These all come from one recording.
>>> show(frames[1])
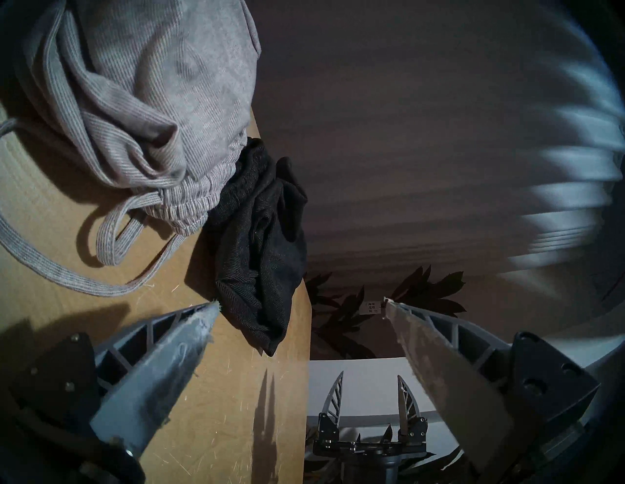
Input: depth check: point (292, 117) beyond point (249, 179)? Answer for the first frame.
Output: Yep
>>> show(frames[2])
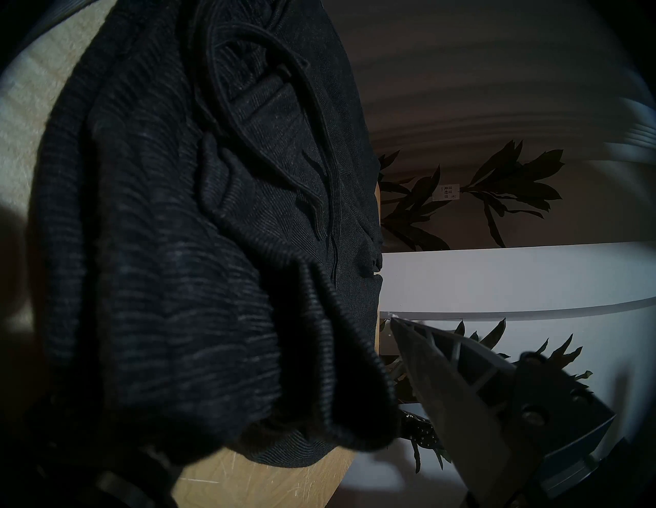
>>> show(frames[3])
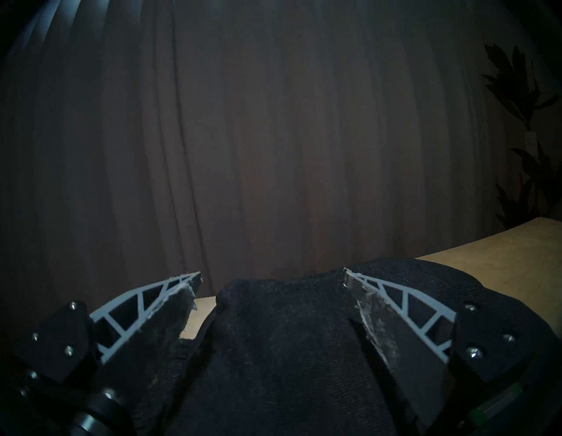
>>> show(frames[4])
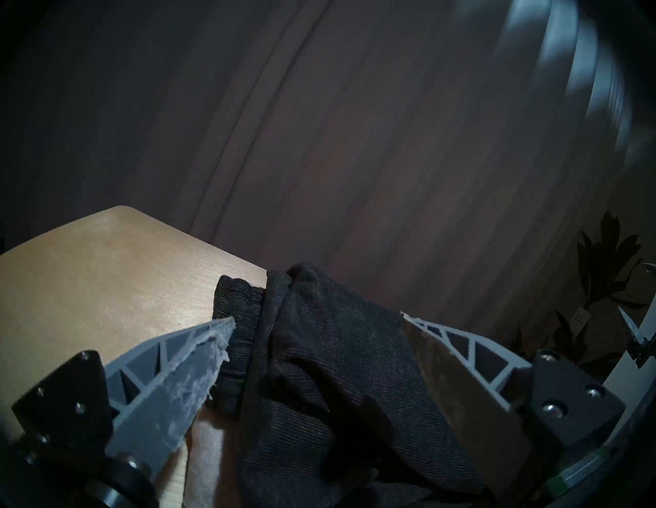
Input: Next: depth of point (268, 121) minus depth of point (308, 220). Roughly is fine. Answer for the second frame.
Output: -7 centimetres
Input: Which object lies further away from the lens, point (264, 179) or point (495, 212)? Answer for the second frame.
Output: Point (495, 212)
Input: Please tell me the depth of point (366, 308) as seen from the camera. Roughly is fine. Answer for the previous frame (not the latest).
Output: 9 centimetres
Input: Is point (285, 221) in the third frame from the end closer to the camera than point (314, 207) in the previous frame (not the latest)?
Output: Yep
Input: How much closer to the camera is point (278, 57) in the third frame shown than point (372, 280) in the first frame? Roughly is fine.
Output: 78 centimetres
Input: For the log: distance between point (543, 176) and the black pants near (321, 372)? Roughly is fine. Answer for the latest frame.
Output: 137 centimetres
